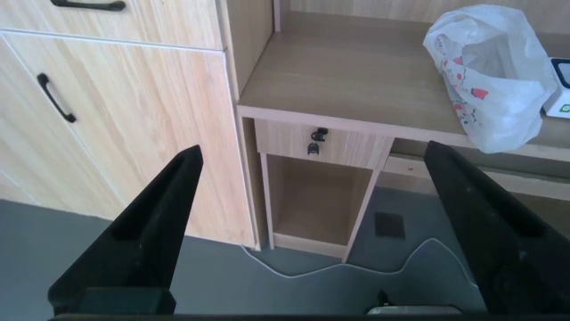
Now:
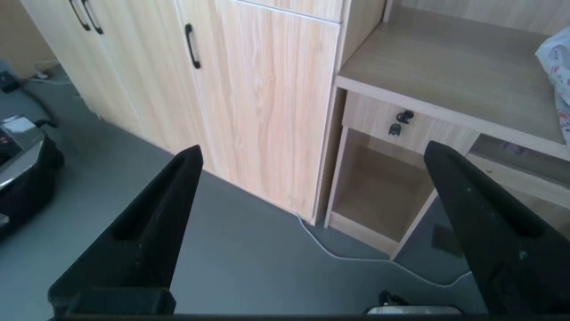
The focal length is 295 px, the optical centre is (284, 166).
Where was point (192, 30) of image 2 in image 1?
[49, 80]
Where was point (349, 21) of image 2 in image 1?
[234, 46]
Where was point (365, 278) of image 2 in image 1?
[323, 290]
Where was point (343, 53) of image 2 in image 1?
[237, 80]
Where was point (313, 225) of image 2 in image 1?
[258, 250]
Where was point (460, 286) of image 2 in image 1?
[411, 267]
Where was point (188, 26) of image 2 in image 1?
[41, 76]
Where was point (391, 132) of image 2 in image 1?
[310, 151]
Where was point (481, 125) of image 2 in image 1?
[393, 130]
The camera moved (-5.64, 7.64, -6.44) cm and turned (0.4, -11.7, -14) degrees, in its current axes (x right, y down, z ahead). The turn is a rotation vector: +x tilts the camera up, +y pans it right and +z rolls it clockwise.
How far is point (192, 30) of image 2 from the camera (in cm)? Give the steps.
In image 1: (49, 80)
Lens distortion: small
Without the rotation = (49, 80) rotated by (-0.4, 11.7, 14) degrees = (158, 51)
Disparity in x = 158 − 192 = -34 px
Pixels from centre = 158 − 284 = -126 px
Depth = (focal length × move right − pixels from centre × move ahead) ÷ disparity = (295 × (-5.64) − (-126) × (-6.44)) ÷ (-34) = (-1663.8 − 811.44) ÷ (-34) = -2475.24 ÷ (-34) = 72.8 cm
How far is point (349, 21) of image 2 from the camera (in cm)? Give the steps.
In image 1: (234, 46)
Lens distortion: small
Without the rotation = (234, 46) rotated by (-0.4, 11.7, 14) degrees = (324, 48)
Disparity in y = 48 − 21 = 27 px
Pixels from centre = 48 − 166 = -118 px
Depth = (focal length × move down − pixels from centre × move ahead) ÷ disparity = (295 × 7.64 − (-118) × (-6.44)) ÷ 27 = (2253.8 − 759.92) ÷ 27 = 1493.88 ÷ 27 = 55.3 cm
